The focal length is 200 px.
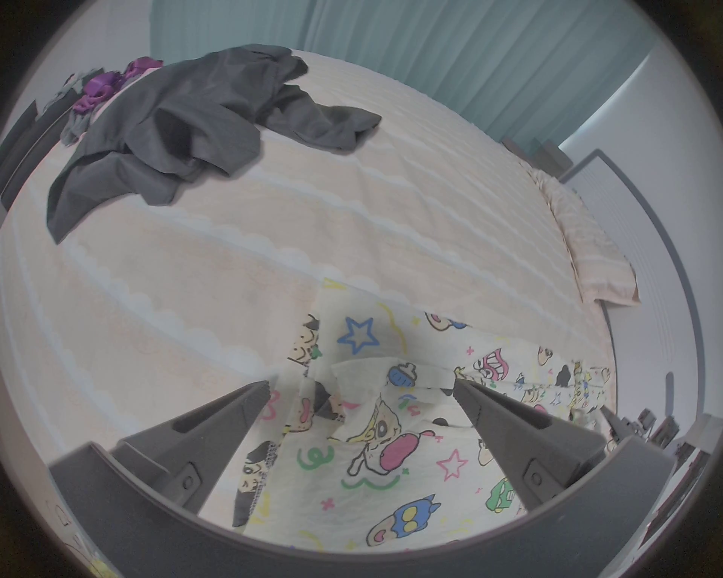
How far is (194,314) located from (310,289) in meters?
0.082

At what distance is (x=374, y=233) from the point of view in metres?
0.173

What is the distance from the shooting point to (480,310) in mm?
185

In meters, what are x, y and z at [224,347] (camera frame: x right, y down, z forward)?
(-0.084, 0.036, 0.104)

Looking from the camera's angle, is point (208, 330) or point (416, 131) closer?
point (208, 330)

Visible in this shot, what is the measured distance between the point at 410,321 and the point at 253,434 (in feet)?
0.436

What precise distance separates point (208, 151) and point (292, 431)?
218 mm

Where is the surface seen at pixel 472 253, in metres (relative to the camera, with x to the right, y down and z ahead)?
(0.137, -0.044, 0.218)

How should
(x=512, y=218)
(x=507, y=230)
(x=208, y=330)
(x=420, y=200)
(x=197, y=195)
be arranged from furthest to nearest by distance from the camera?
(x=512, y=218) > (x=507, y=230) > (x=420, y=200) > (x=197, y=195) > (x=208, y=330)

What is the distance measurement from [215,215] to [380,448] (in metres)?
0.212

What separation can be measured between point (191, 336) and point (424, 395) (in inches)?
6.36

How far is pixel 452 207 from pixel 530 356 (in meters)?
0.225

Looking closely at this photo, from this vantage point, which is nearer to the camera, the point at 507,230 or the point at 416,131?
the point at 507,230

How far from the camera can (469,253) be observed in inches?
8.46

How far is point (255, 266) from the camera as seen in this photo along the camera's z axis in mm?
129

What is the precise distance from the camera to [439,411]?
128mm

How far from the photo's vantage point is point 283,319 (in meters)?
0.123

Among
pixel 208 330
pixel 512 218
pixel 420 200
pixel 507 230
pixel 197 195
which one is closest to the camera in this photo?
pixel 208 330

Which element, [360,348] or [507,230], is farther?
[507,230]

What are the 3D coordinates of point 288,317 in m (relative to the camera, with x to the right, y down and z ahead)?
(-0.048, 0.019, 0.124)

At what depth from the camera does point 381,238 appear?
0.570 feet

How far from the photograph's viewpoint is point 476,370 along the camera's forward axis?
0.511 feet

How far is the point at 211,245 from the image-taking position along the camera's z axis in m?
0.123
